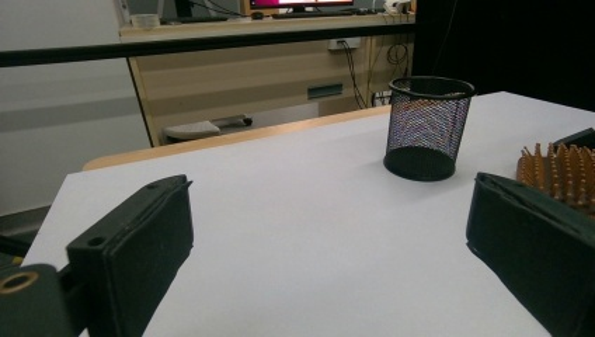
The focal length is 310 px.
**Question:** Figure out the length of the cup near x=430, y=100. (in centimeters)
**Answer:** 12.5

**Question:** Before the grasp: does the cup near x=430, y=100 fit within a 5.9 cm grip aperture?
**Answer:** no

